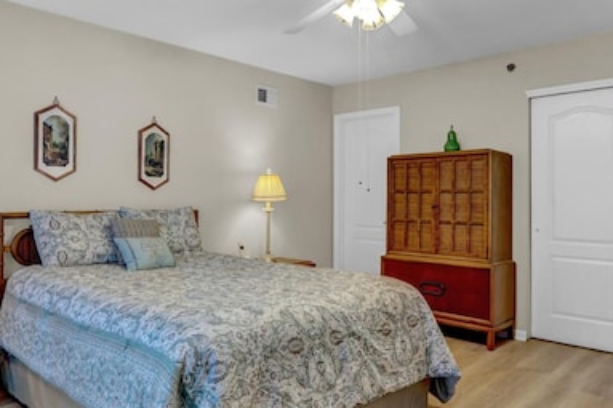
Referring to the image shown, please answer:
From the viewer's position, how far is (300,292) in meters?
2.42

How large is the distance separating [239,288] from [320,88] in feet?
12.1

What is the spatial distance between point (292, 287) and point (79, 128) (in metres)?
2.19

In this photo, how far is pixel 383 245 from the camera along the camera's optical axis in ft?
17.8

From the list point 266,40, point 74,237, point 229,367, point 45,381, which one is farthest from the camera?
point 266,40

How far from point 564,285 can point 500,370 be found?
1107 millimetres

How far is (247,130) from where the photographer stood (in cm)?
488

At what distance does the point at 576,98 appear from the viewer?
4172 millimetres

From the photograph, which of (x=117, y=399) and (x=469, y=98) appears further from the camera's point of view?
(x=469, y=98)

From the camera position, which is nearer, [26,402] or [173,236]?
[26,402]

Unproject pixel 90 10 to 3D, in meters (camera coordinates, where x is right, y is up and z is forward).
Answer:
(-1.52, 1.36, 3.41)

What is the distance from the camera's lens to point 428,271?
4485mm

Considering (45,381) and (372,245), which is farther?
(372,245)

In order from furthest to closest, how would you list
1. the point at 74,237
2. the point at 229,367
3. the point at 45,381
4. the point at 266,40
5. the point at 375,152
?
the point at 375,152
the point at 266,40
the point at 74,237
the point at 45,381
the point at 229,367

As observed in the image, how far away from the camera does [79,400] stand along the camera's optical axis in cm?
221

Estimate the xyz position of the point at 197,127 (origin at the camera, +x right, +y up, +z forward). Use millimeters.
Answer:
(-984, 692, 4452)

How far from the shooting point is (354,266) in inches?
225

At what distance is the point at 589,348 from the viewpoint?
13.7 feet

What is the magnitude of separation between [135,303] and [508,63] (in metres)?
3.82

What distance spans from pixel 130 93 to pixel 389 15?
2278 mm

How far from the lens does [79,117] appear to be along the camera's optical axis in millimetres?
3639

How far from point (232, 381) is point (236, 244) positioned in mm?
3090

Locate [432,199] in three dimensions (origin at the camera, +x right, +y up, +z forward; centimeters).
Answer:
(110, 5, 448)
